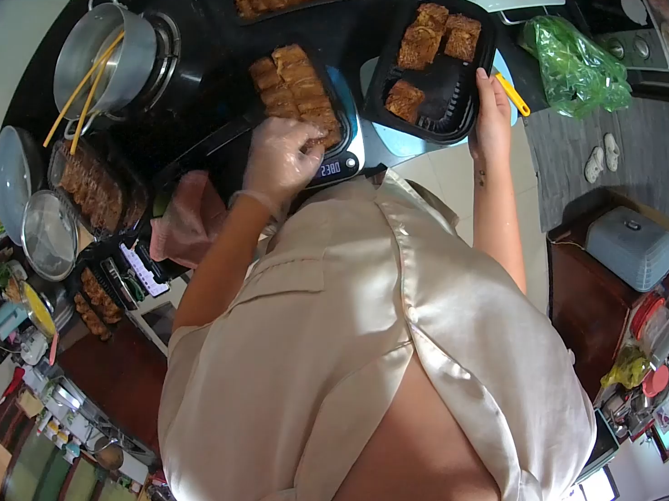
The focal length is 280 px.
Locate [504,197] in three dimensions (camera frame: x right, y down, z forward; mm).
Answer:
(219, -68, 308)

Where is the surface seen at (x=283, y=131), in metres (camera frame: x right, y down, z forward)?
(-0.065, -0.150, 0.328)

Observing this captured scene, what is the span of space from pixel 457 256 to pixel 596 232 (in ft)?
4.518

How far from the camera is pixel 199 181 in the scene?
1.378 ft

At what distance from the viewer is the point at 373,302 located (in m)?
0.194

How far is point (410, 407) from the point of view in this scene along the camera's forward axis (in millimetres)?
155

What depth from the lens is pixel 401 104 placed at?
29.3 centimetres

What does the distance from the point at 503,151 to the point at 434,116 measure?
99mm

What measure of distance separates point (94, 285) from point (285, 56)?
0.781 meters

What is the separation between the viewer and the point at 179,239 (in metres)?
0.474

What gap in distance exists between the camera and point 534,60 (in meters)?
0.352

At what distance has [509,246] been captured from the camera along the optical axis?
1.050 ft

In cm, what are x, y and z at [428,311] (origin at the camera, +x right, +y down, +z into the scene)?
(6.9, 4.5, 19.4)

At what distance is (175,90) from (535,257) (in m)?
1.975

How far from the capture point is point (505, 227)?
0.315 metres

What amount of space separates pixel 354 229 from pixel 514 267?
0.247 metres

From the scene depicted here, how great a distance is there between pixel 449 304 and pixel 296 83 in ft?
1.180

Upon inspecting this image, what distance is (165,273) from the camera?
55.2 centimetres
